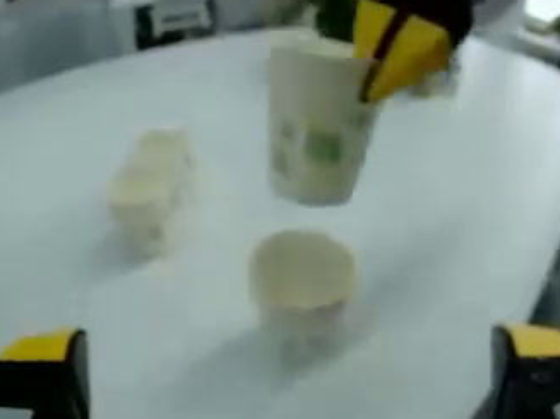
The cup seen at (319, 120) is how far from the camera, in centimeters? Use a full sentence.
The camera sees the cup seen at (319, 120) at a depth of 17.0 centimeters.
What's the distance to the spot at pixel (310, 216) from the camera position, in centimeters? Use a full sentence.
The spot at pixel (310, 216) lies at roughly 44.3 centimeters from the camera.
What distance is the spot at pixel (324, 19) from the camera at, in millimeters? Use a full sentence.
From the lens, the spot at pixel (324, 19) is about 782 millimeters away.
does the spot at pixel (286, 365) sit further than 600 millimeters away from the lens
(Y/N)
N
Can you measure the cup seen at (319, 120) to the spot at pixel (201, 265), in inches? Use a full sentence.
Going straight from the cup seen at (319, 120) to the spot at pixel (201, 265) covers 9.9 inches.
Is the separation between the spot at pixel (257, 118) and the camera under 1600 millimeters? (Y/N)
Y
